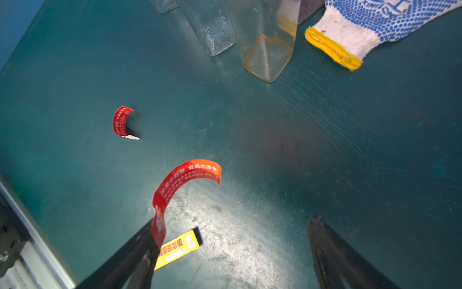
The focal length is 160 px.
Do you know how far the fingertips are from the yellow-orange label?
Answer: 5.9 in
